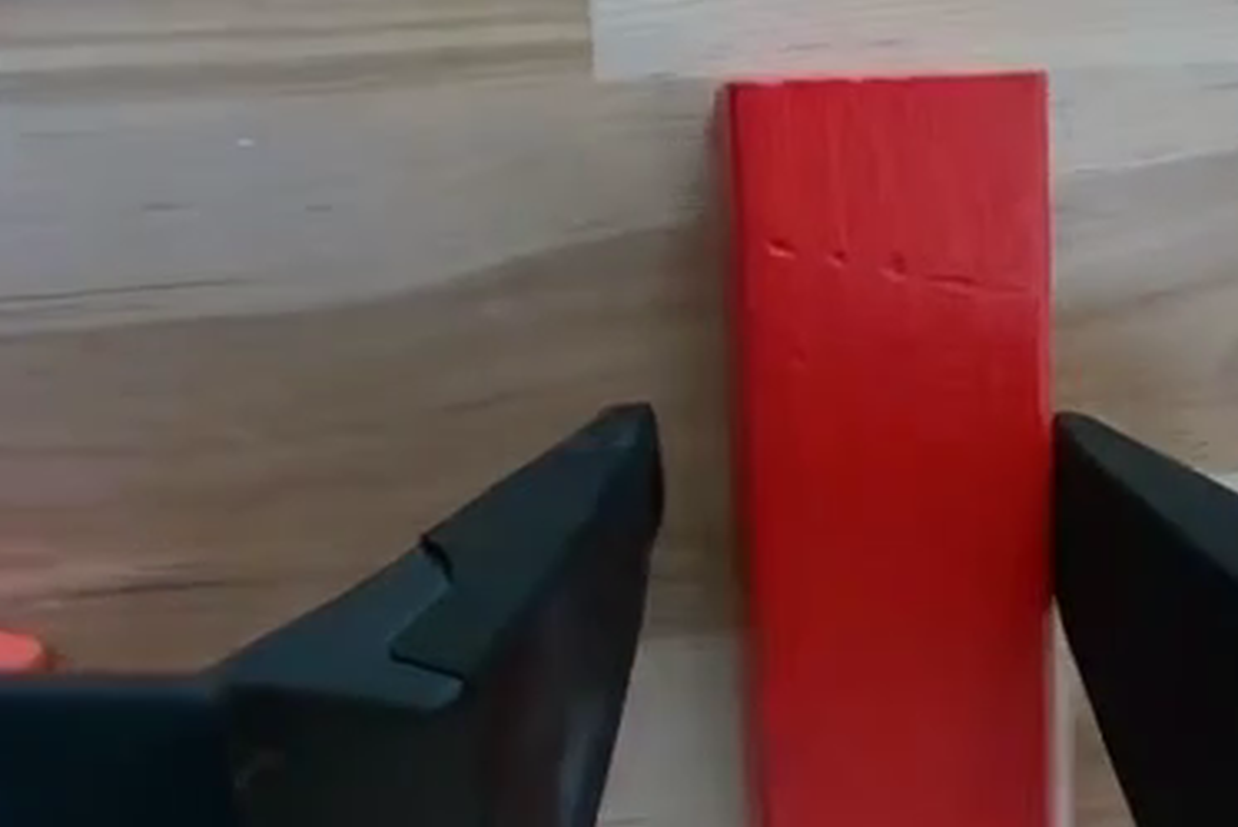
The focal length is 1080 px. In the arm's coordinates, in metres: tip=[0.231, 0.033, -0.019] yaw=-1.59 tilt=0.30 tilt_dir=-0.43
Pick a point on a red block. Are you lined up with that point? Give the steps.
Red block: pixel (894, 214)
Going straight down, the gripper lands at: (863, 467)
Error right in the picture ≈ 0.000 m
Error up in the picture ≈ 0.026 m
Picture right, in the arm's axes = (cos(yaw), sin(yaw)) = (cos(-1.59), sin(-1.59)) = (-0.019, -1.000)
Picture up, in the arm's axes = (-sin(yaw), cos(yaw)) = (1.000, -0.019)
Move = error right · picture right + error up · picture up = 0.000 · (-0.019, -1.000) + 0.026 · (1.000, -0.019) = (0.026, 0.000) m
New position = tip + move = (0.231, 0.033) + (0.026, 0.000) = (0.257, 0.033) m
Distance to move = √(0.026² + 0.000²) = 0.026 m
Lined up (within 0.02 m)? 0.026 ≥ 0.02, so no
